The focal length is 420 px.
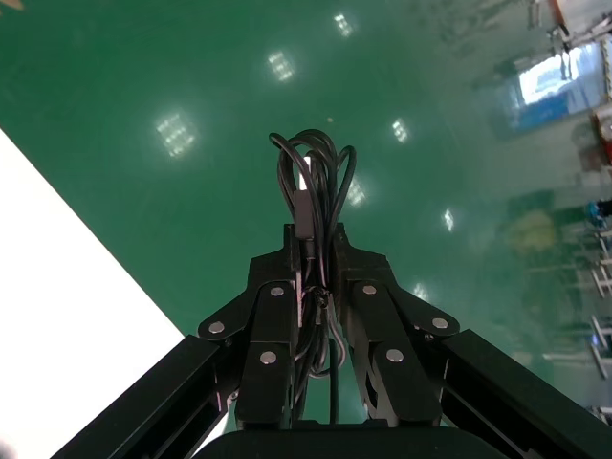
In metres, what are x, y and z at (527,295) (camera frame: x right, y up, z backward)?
(0.827, -0.246, -1.588)

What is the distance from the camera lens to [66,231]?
39.8 cm

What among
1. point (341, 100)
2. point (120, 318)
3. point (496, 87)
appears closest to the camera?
point (120, 318)

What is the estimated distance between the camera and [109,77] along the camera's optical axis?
0.478 m

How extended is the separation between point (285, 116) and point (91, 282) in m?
0.433

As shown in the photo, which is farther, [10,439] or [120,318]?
[120,318]

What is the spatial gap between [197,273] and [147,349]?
4.42 inches

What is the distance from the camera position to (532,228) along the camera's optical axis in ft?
5.991

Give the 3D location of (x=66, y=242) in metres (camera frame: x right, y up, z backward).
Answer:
(-0.233, -0.012, -0.393)

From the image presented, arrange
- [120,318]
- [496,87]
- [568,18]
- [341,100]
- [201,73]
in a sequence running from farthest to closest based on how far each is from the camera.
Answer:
[568,18] > [496,87] > [341,100] > [201,73] > [120,318]

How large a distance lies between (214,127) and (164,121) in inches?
3.15

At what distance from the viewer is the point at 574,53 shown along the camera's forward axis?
269.6 cm

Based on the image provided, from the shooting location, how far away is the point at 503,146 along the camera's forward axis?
173.1 centimetres

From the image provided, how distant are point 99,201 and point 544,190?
2.106 m

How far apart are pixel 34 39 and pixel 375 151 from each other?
66.7cm

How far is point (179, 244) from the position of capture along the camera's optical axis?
0.505 metres

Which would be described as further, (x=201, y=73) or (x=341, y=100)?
(x=341, y=100)

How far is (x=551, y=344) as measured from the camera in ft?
5.605

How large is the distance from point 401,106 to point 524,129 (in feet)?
3.903

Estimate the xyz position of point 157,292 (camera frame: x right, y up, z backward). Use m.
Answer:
(-0.170, -0.072, -0.468)

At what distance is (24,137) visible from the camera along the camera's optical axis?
1.296ft

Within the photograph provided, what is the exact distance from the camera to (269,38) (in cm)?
72.1

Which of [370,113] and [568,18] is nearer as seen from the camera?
[370,113]
